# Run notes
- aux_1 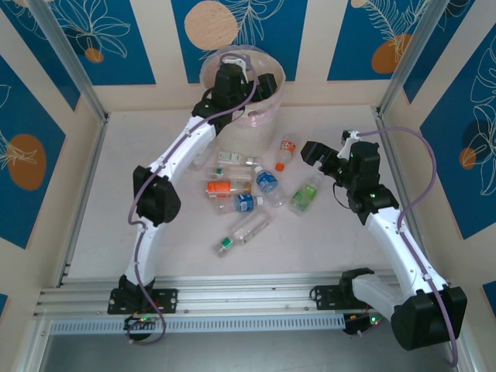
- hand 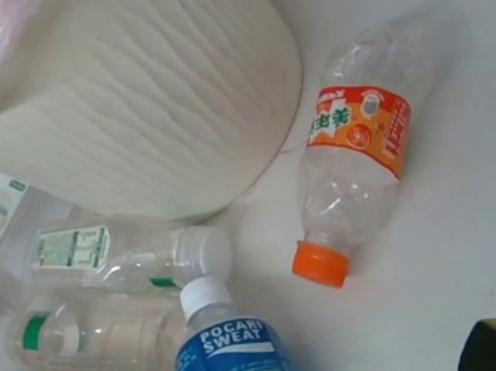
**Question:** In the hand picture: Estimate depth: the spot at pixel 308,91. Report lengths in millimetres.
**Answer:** 438

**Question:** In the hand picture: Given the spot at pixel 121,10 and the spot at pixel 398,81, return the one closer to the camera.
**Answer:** spot at pixel 121,10

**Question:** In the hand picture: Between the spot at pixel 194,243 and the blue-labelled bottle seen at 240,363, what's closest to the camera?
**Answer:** blue-labelled bottle seen at 240,363

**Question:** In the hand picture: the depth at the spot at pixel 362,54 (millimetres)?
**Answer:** 362

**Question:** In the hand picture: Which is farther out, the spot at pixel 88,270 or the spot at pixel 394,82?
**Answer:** spot at pixel 88,270

